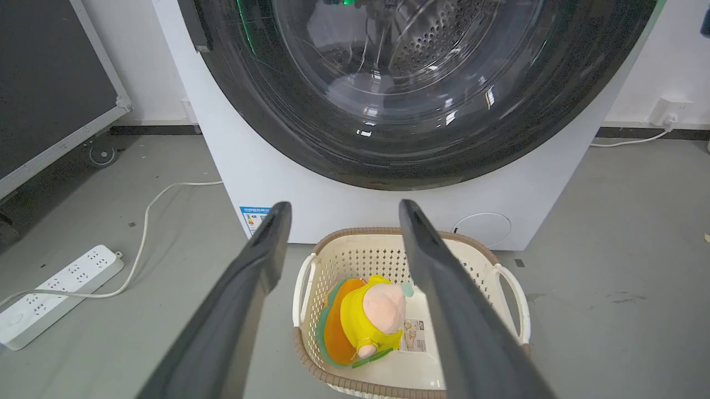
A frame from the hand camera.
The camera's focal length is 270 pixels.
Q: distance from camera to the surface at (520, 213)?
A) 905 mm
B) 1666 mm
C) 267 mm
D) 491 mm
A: D
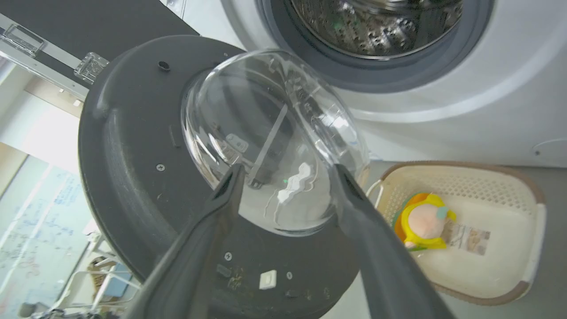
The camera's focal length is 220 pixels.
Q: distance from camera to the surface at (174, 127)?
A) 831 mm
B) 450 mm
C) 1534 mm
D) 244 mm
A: D
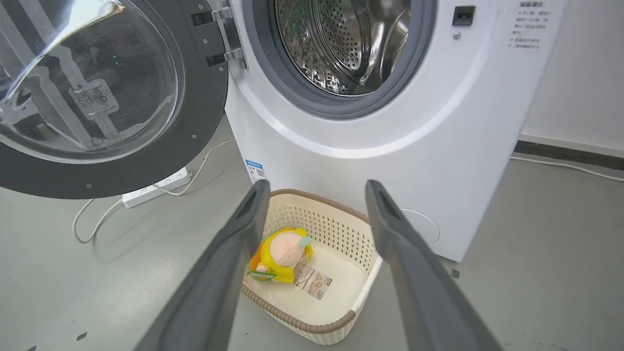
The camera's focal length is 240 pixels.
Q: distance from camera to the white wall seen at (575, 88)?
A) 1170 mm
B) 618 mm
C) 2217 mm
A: B
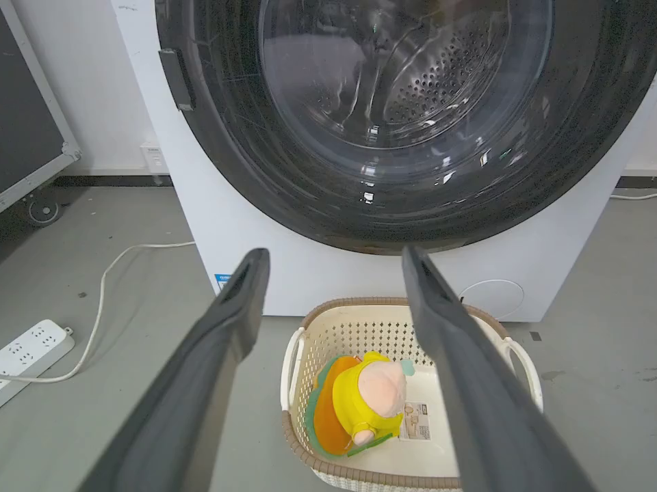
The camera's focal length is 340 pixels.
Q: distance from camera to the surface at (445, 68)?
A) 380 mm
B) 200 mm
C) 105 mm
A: A
